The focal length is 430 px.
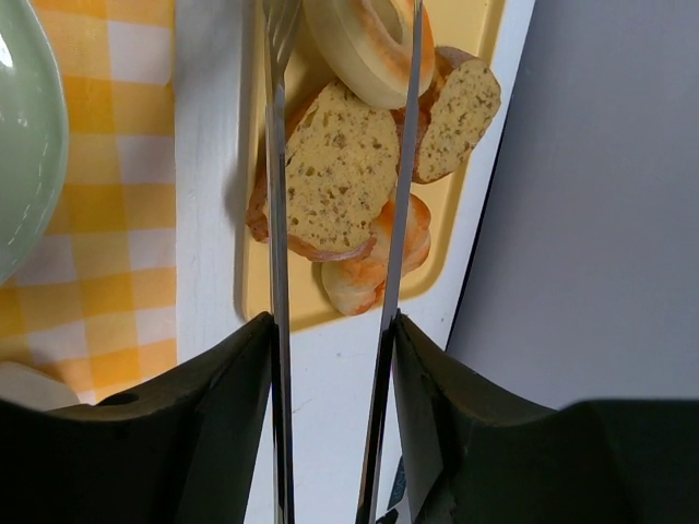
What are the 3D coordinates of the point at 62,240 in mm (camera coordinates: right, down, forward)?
(-144, -14, 212)

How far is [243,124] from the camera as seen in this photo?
25.6 cm

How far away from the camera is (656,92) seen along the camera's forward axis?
35.1 cm

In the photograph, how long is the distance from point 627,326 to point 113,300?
0.426 metres

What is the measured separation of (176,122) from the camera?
0.759ft

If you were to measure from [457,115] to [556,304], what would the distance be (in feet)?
0.767

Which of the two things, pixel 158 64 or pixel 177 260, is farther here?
pixel 177 260

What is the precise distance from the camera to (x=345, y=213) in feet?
0.892

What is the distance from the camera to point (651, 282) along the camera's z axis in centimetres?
38.0

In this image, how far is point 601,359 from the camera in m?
0.417

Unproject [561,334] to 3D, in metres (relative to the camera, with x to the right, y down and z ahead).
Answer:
(0.222, 0.069, 0.445)

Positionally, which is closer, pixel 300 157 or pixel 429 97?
pixel 300 157

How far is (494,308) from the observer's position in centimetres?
50.2

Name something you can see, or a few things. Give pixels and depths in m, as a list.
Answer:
- roll [366,268]: 0.313 m
- bagel [371,38]: 0.223 m
- seeded slice [333,169]: 0.264 m

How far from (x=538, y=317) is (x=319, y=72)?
34.4 cm

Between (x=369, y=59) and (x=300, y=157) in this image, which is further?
(x=300, y=157)

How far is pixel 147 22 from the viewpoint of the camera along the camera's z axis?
19.4 cm

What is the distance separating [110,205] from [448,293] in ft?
1.187
